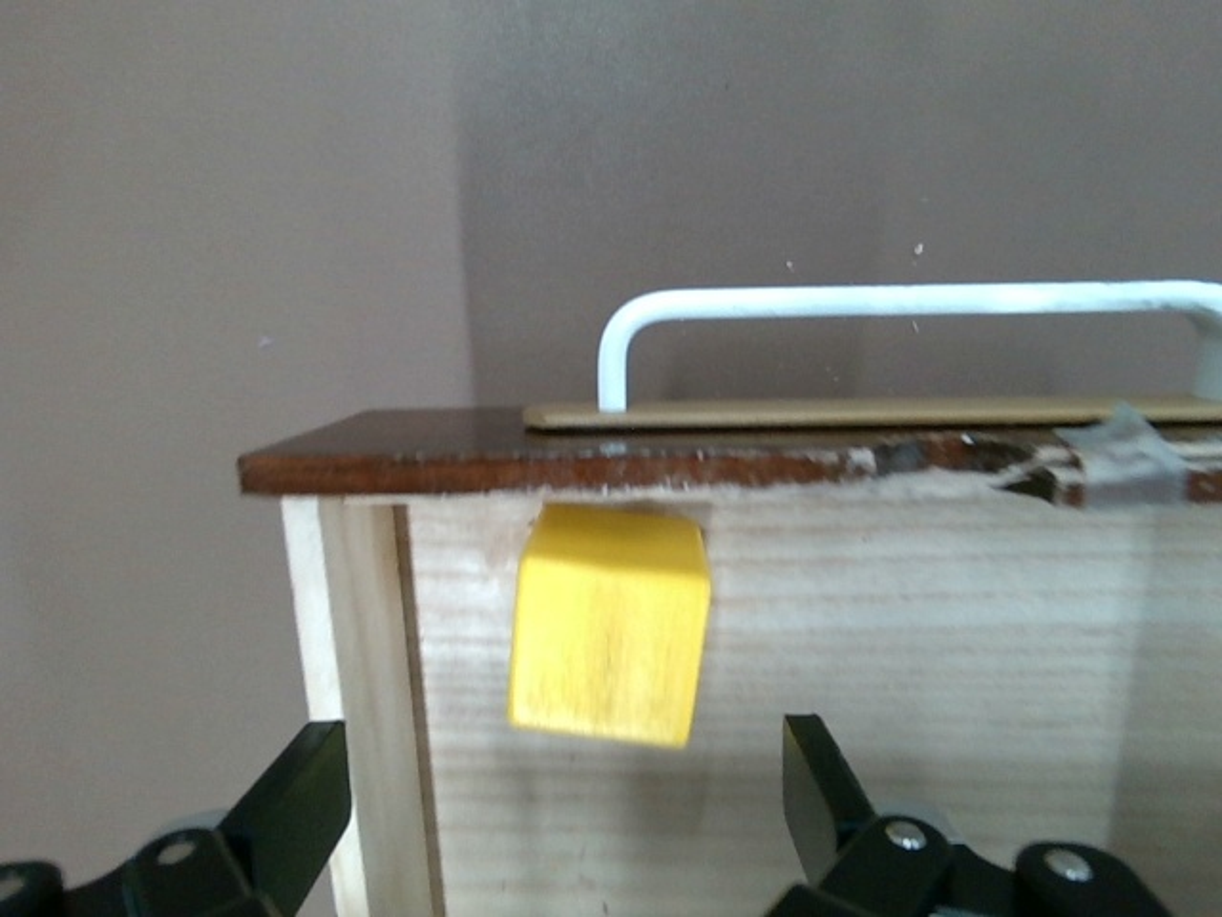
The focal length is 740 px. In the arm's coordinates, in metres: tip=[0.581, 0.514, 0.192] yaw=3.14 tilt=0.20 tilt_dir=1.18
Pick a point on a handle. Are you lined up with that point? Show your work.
Handle: pixel (1194, 297)
Where the gripper would land: (579, 667)
Offset right in the picture ≈ 0.145 m
Offset up in the picture ≈ 0.089 m
Picture right, in the arm's axes = (cos(yaw), sin(yaw)) = (cos(3.14), sin(3.14)) = (-1.000, 0.002)
Picture up, in the arm's axes = (-sin(yaw), cos(yaw)) = (-0.002, -1.000)
Move = offset right × picture right + offset up × picture up = 0.145 × (-1.000, 0.002) + 0.089 × (-0.002, -1.000) = (-0.145, -0.089) m
Goal = tip + move = (0.581, 0.514) + (-0.145, -0.089) = (0.436, 0.425) m
Distance to move = √((-0.145)² + (-0.089)²) = 0.170 m
Lined up (within 0.02 m)? 0.170 ≥ 0.02, so no
